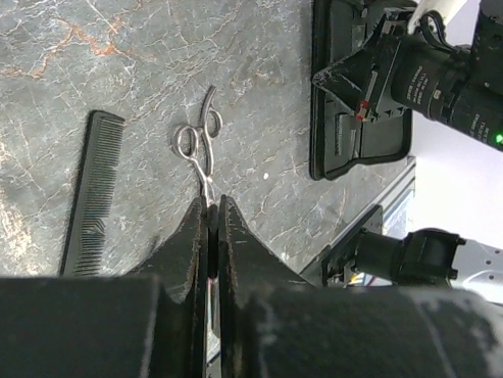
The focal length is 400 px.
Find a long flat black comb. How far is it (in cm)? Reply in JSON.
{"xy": [91, 198], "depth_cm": 25.8}
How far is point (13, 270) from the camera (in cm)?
22.9
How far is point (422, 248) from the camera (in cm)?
52.8
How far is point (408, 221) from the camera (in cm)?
82.7
